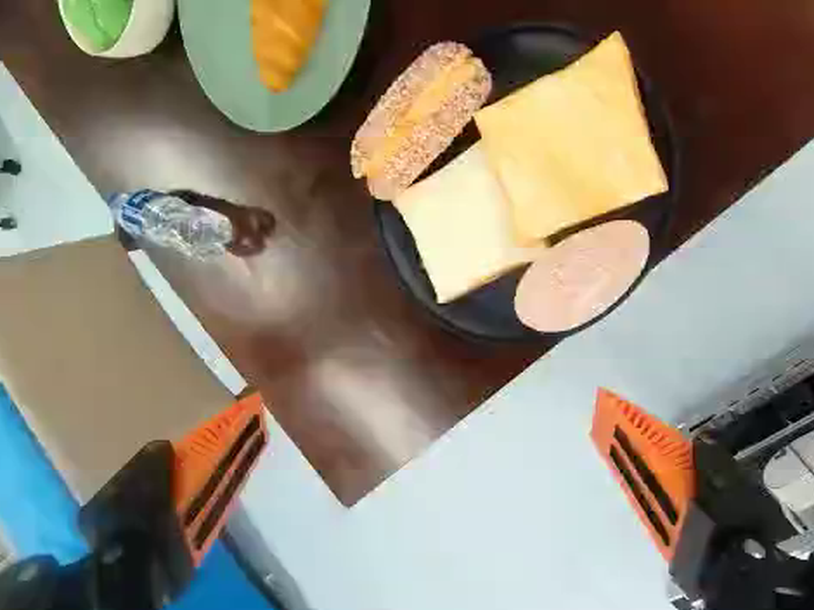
Tell me the distance from the viewpoint to the seeded bun at x=421, y=118. Give it in m. Reply in plain English.
The camera sees the seeded bun at x=421, y=118 at a depth of 0.316 metres.
How wide do my fingers need to spread to hold the seeded bun at x=421, y=118? Give it in m. Reply in plain English.
A grasp on the seeded bun at x=421, y=118 requires a jaw opening of about 0.062 metres.
wondering how long the seeded bun at x=421, y=118 is
Give it in m. Reply in plain English.
The longest visible dimension of the seeded bun at x=421, y=118 is 0.126 metres.
Is the pink round slice at x=584, y=278 more than 0.024 metres in width? (yes/no)
Yes.
Measure the pink round slice at x=584, y=278 for me, longest side. Give it in m. Reply in plain English.
The estimate for the length of the pink round slice at x=584, y=278 is 0.107 metres.
Need the farther of the pink round slice at x=584, y=278 and the golden croissant at x=288, y=6 from the camera. Reply in plain English.
Of the pink round slice at x=584, y=278 and the golden croissant at x=288, y=6, the one with the larger depth is the golden croissant.
Quick one: depth of the black round plate at x=409, y=259? Give it in m. Reply in plain English.
The camera's distance to the black round plate at x=409, y=259 comes out to 0.406 metres.
